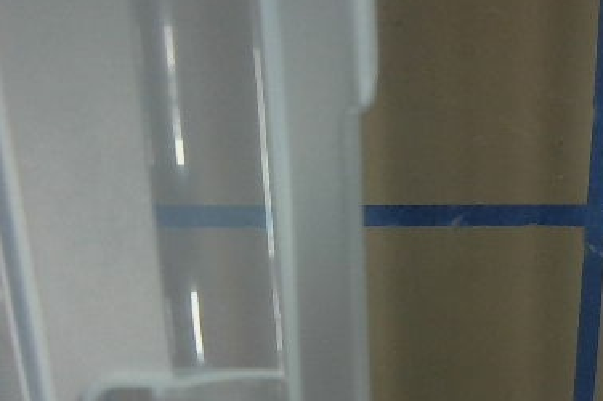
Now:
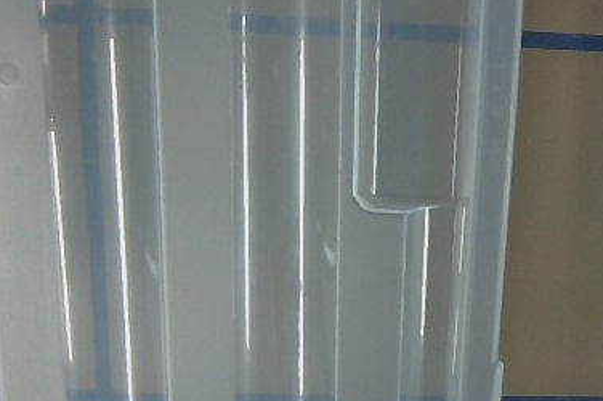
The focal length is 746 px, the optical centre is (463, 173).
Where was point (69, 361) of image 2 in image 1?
out of view
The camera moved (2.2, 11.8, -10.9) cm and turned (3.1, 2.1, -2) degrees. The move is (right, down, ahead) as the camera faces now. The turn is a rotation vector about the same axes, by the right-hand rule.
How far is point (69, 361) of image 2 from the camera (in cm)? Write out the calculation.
In image 1: out of view, so can't triangulate
Estimated depth: about 46.7 cm
